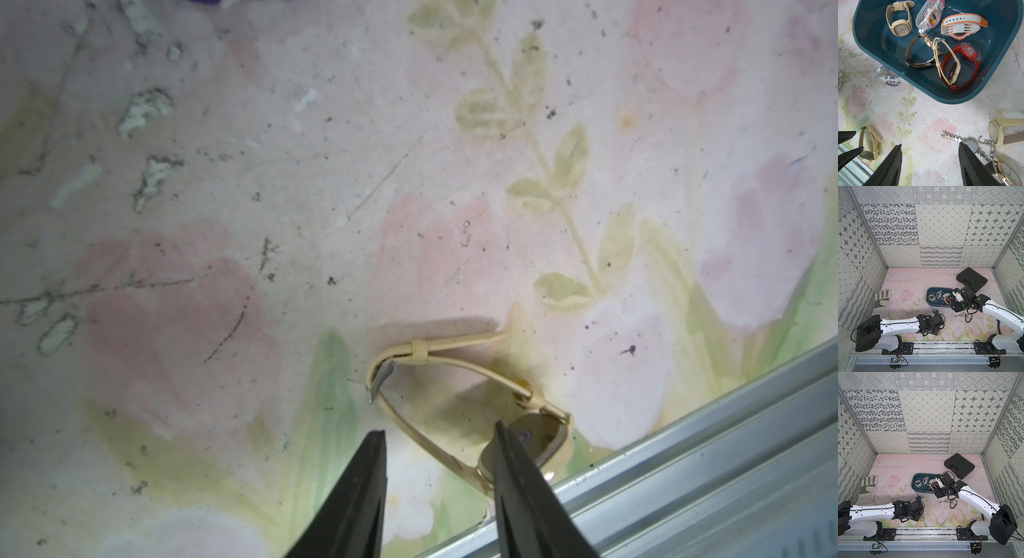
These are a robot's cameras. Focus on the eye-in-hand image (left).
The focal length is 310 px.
Input: Calculate the gripper-frame translation, excluding approach, that aligns the gripper with the rail at (x=725, y=458).
(1) right 5.8 in, then up 2.6 in
(2) left 5.8 in, then up 2.6 in
(3) right 5.8 in, then down 2.6 in
(4) left 5.8 in, then down 2.6 in
Output: 3
Input: how much further does the gripper need to advance to be level with the rail at (x=725, y=458)
(1) 0.8 in
(2) 1.6 in
Output: 2
